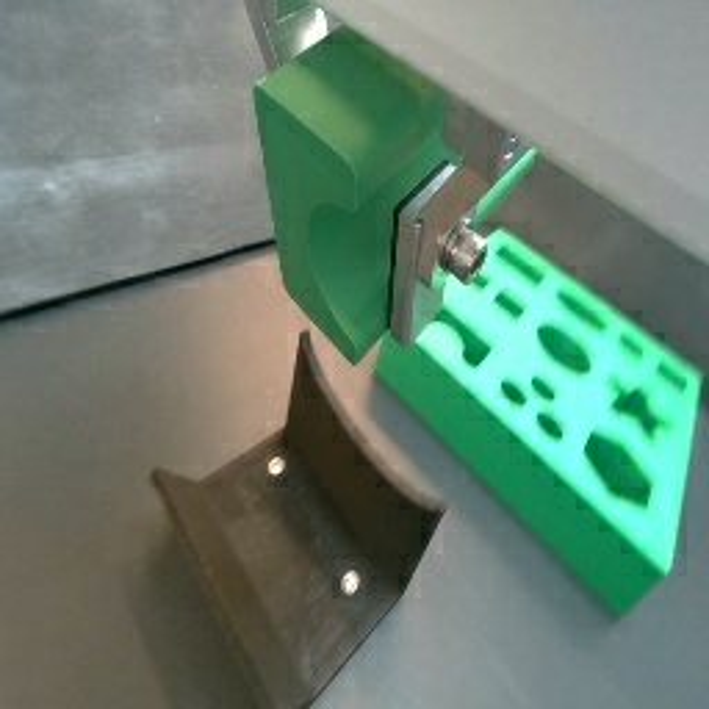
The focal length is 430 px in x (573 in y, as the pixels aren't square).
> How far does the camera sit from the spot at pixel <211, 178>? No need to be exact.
42 centimeters.
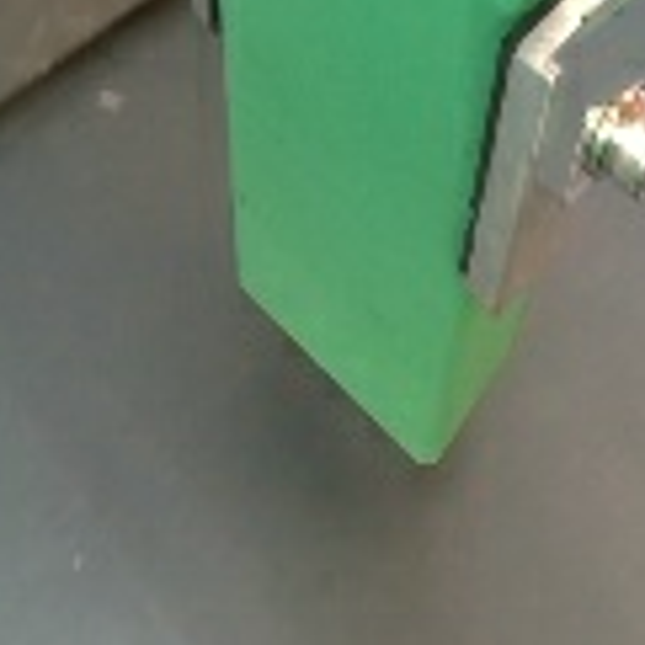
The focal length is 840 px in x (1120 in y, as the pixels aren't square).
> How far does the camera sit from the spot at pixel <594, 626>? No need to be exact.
19 centimeters.
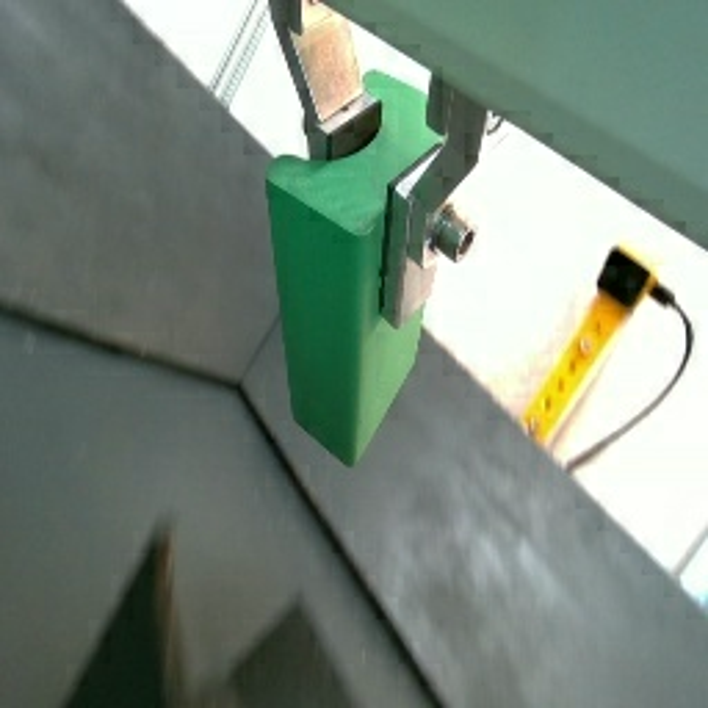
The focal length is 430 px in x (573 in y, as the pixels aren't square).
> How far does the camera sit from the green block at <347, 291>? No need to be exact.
13 centimeters.
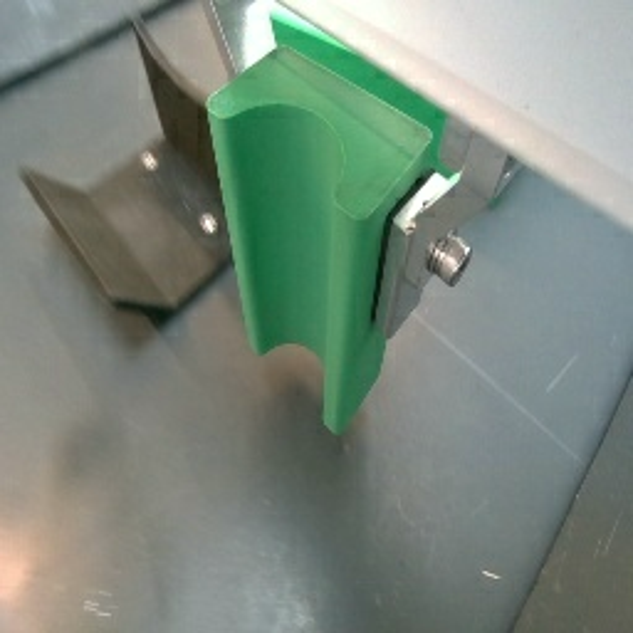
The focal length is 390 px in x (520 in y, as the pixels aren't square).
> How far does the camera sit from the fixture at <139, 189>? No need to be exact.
28 centimeters.
